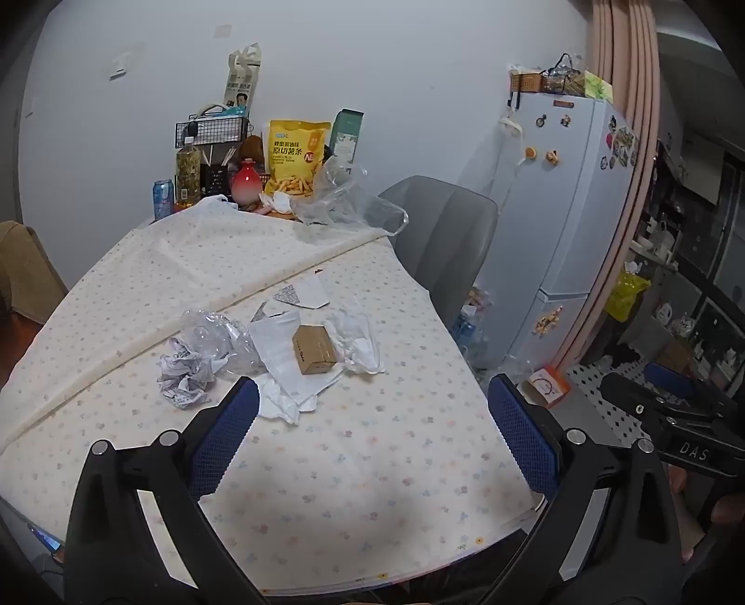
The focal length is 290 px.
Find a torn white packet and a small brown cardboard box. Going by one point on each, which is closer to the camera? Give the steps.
Torn white packet: pixel (306, 291), depth ≈ 41.1 cm
Small brown cardboard box: pixel (314, 352), depth ≈ 28.5 cm
Comparison: 28.5 < 41.1
Closer to the camera: small brown cardboard box
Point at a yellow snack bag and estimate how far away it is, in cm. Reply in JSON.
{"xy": [296, 144], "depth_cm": 79.1}
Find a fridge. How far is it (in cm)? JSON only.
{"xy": [562, 200], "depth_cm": 89.7}
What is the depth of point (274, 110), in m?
0.87
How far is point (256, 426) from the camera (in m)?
0.24
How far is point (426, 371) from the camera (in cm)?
34.6
